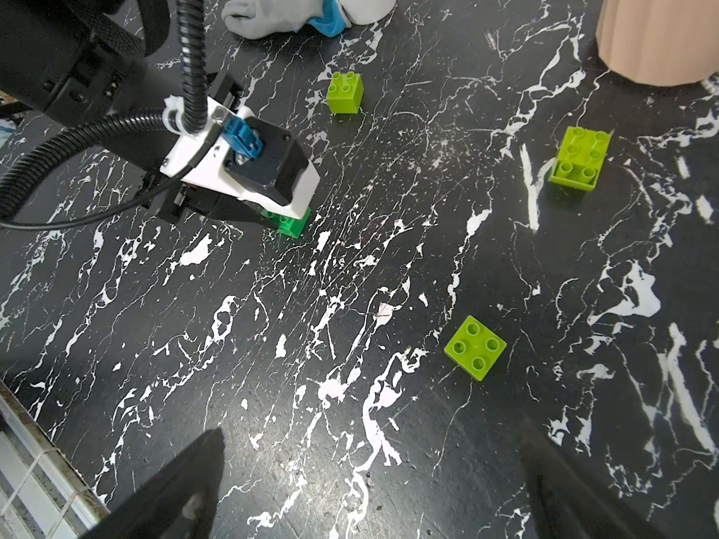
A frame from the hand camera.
Find out if pixel (414, 199) is farther than 10 cm from the camera
A) Yes
B) No
Answer: A)
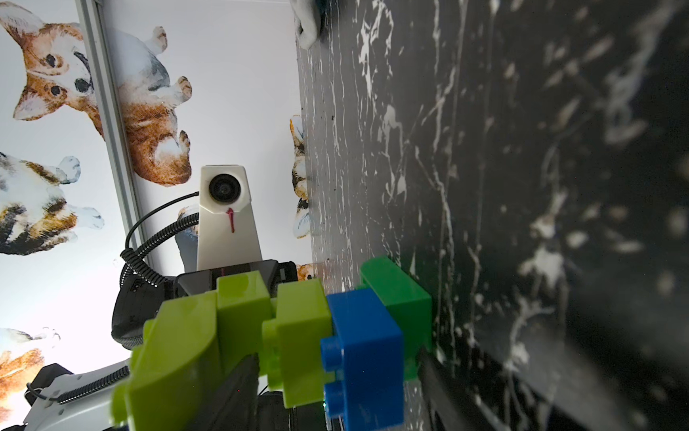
Find out if pixel (244, 393) is farther than 10 cm from the camera
A) Yes
B) No
Answer: B)
